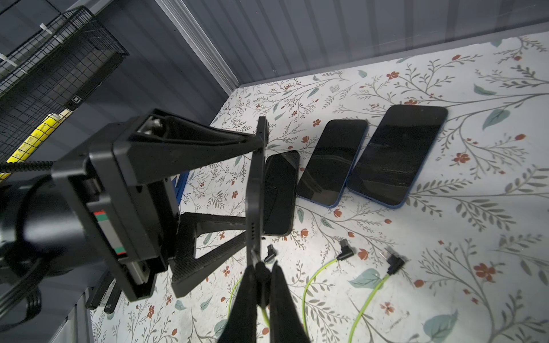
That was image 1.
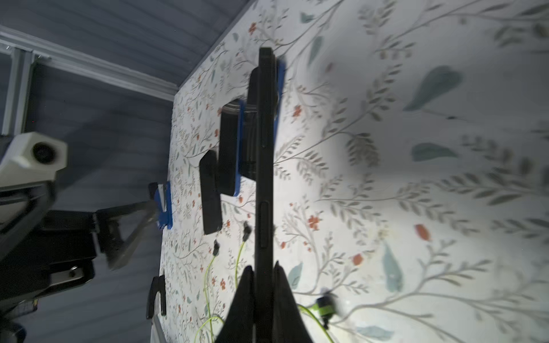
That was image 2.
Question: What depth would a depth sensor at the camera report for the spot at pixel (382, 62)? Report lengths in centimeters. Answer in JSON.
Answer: {"estimate_cm": 14.9}

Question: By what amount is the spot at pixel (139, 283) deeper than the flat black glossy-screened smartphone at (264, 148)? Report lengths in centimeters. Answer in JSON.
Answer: {"estimate_cm": 57.4}

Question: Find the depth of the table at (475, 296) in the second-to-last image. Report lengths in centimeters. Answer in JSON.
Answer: {"estimate_cm": 16.4}

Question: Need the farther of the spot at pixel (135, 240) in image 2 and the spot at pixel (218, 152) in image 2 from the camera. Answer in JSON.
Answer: {"estimate": "spot at pixel (218, 152) in image 2"}

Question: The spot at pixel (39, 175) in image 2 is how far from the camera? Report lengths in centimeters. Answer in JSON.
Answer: {"estimate_cm": 18.9}

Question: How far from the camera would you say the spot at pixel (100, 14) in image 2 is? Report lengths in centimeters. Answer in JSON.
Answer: {"estimate_cm": 41.8}

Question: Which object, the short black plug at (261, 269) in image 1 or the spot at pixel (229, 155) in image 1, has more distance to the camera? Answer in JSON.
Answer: {"estimate": "spot at pixel (229, 155) in image 1"}

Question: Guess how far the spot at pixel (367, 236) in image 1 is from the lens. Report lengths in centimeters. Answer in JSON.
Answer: {"estimate_cm": 23.0}

